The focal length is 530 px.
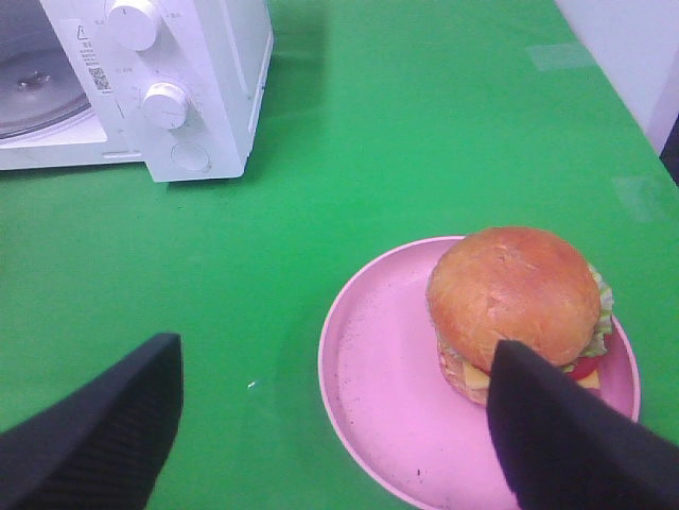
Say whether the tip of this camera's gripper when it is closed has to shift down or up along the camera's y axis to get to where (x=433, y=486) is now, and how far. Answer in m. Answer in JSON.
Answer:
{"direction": "down", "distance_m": 0.118}

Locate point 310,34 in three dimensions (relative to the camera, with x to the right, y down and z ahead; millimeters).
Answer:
(-42, -279, 740)

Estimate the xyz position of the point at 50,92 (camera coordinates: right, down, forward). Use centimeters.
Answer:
(-31.3, -15.4, 57.8)

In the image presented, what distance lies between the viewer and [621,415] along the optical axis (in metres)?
0.085

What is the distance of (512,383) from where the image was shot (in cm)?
11.4

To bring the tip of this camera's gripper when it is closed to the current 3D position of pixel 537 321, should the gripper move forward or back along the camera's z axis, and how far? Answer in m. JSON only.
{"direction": "forward", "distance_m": 0.166}

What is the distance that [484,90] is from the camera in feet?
1.963

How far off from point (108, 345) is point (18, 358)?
0.246 ft

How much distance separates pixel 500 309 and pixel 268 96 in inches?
17.59

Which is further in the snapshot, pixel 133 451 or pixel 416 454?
pixel 416 454

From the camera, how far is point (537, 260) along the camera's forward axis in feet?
0.991

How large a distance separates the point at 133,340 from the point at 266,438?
0.475 feet

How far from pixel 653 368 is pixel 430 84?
0.386 m

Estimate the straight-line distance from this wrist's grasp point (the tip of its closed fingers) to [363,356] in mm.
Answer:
266

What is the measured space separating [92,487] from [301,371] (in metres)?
0.320

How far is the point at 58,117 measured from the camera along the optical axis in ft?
1.781

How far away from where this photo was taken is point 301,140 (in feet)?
1.907

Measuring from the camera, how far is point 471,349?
302 millimetres

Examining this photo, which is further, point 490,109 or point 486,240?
point 490,109

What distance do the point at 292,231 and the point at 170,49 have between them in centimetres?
18.3

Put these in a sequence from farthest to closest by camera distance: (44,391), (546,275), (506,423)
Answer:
1. (44,391)
2. (546,275)
3. (506,423)

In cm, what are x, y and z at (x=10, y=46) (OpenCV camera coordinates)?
(-40.8, -23.4, 66.1)

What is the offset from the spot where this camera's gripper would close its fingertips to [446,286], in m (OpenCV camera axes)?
(0.064, -0.001, 0.204)

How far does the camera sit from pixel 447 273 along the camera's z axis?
0.329m

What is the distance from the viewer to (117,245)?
50.7 centimetres

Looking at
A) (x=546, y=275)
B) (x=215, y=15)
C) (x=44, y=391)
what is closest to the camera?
(x=546, y=275)
